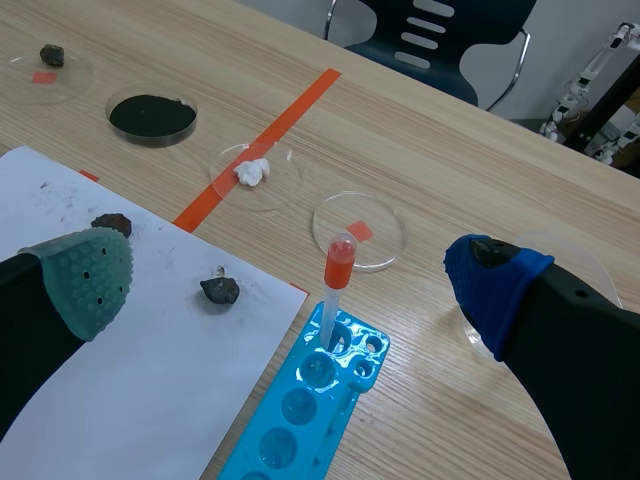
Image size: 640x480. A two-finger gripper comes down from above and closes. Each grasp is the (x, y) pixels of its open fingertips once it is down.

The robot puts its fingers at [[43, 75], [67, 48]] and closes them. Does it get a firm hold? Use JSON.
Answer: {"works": true}

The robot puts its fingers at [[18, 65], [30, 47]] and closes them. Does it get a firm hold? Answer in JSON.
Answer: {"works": false, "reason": "misses"}

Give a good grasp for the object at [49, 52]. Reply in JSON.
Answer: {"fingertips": [[22, 53], [83, 68]]}

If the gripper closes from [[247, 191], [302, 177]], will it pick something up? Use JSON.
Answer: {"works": false, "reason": "slips"}

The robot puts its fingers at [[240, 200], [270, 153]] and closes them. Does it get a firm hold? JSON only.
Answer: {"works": true}

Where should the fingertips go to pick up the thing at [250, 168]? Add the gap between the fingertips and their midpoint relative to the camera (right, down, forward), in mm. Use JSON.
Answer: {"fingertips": [[228, 195], [275, 156]], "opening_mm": 72, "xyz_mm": [-72, -62, 386]}

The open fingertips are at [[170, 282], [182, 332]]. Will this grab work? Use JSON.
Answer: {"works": false, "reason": "misses"}

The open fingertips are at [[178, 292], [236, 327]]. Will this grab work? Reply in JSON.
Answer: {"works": false, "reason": "slips"}

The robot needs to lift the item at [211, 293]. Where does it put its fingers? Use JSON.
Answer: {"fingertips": [[215, 273], [227, 320]]}

